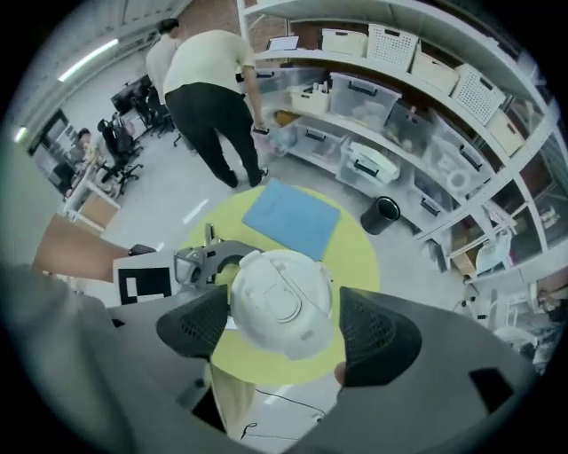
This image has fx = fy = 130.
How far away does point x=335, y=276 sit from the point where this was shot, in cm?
28.8 centimeters

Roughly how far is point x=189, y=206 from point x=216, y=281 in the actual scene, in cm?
126.9 centimeters

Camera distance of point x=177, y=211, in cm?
117.3 centimeters

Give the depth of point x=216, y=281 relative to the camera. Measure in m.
0.272 meters

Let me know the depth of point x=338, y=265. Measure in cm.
29.8 centimeters

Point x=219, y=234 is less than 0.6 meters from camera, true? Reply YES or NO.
YES

